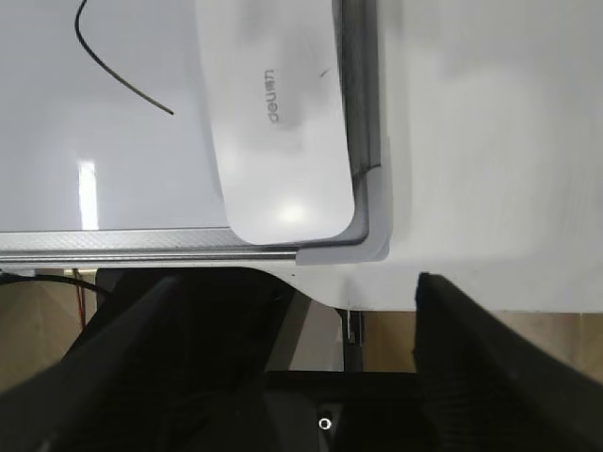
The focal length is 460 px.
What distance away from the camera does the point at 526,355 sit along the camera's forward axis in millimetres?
80

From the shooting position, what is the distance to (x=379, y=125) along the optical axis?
0.225 meters

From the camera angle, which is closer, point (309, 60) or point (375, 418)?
point (309, 60)

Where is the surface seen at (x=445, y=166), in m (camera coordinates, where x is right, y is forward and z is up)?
(0.070, 0.231, 0.021)

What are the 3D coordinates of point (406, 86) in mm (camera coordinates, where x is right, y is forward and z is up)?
(50, 228, 60)

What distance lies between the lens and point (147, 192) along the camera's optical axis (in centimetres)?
24.7

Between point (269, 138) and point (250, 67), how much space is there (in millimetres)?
32

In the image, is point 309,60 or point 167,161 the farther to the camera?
point 167,161

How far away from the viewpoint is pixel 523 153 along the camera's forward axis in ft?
0.741

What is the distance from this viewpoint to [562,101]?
0.723ft

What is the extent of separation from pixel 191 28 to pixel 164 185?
81 millimetres

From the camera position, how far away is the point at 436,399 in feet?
0.343

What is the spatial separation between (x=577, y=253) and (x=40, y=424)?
238 mm

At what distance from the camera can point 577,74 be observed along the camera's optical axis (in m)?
0.218

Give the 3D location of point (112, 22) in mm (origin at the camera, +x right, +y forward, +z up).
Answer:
(-97, 237, 95)

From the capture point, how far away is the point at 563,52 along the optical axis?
0.217 meters

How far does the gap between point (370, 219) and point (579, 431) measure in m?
0.166

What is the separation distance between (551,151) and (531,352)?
0.172m

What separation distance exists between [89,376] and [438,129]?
19.5cm

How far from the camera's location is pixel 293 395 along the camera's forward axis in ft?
0.892
